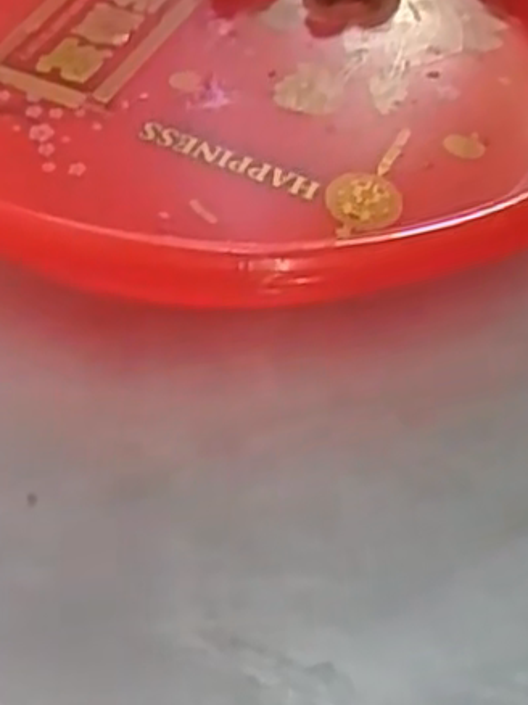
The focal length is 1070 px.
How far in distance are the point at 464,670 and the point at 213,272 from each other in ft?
0.236

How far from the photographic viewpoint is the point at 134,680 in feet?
0.527

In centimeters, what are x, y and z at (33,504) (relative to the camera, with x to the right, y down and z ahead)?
(-3.8, 2.5, 17.8)

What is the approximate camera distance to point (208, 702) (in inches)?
6.24

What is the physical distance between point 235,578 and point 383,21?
0.149 meters

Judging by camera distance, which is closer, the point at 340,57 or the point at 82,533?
the point at 82,533

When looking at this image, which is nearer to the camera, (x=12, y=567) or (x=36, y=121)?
(x=12, y=567)

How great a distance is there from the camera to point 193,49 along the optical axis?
0.801 ft

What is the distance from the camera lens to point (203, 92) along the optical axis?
0.237 meters

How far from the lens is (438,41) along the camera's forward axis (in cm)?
25.4

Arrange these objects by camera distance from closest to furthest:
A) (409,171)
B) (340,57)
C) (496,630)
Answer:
(496,630), (409,171), (340,57)

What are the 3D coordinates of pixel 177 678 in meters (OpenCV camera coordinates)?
(-0.013, 0.048, 0.161)

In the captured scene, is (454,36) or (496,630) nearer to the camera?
(496,630)

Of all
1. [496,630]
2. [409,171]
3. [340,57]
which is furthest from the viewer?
[340,57]

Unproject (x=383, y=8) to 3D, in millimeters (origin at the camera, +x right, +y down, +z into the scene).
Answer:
(29, -84, 259)

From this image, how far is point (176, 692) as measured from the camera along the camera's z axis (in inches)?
6.27

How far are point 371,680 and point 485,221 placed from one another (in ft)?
0.253

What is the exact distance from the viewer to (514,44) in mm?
255

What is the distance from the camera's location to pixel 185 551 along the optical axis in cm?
17.3

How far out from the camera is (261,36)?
251 mm

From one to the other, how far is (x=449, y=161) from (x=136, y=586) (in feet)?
0.380

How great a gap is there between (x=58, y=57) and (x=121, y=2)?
0.087ft
